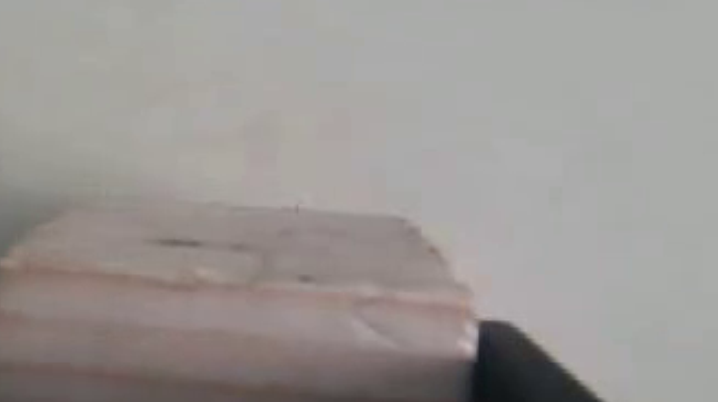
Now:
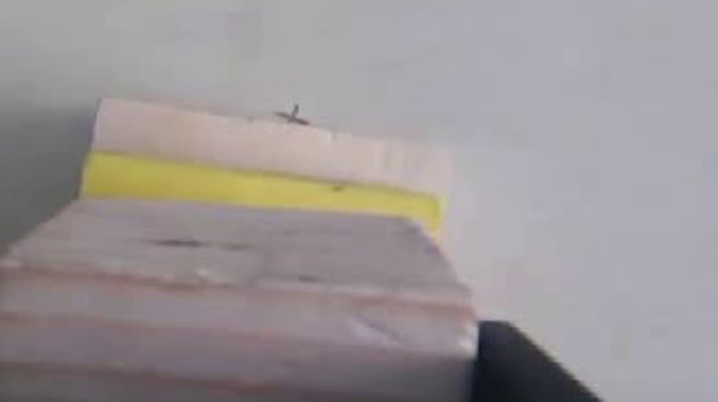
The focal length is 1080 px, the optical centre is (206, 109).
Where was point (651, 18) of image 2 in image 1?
[608, 136]
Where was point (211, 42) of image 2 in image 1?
[227, 152]
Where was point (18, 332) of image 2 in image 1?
moved
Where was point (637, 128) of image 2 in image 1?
[597, 232]
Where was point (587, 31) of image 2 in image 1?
[552, 147]
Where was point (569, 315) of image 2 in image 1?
hidden
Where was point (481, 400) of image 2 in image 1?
on the gripper
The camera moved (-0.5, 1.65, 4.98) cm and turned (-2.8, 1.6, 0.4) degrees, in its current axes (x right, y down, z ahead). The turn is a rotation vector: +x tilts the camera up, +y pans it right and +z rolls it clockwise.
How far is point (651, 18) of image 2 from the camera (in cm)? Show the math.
In image 1: (608, 136)
Lens distortion: small
Without the rotation = (608, 136) rotated by (2.8, -1.6, -0.4) degrees = (574, 81)
Shift in x = 574 - 651 = -77 px
Pixels from centre = 574 - 206 = 368 px
Depth = (focal length × move right - pixels from centre × move ahead) / shift = (1080 × (-0.5) - 368 × 4.98) / (-77) = (-540 - 1832.64) / (-77) = -2372.64 / (-77) = 30.8 cm
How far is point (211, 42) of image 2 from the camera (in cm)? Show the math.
In image 1: (227, 152)
Lens distortion: small
Without the rotation = (227, 152) rotated by (2.8, -1.6, -0.4) degrees = (197, 99)
Shift in y = 99 - 42 = 57 px
Pixels from centre = 99 - 109 = -10 px
Depth = (focal length × move down - pixels from centre × move ahead) / shift = (1080 × 1.65 - (-10) × 4.98) / 57 = (1782 - (-49.8)) / 57 = 1831.8 / 57 = 32.1 cm
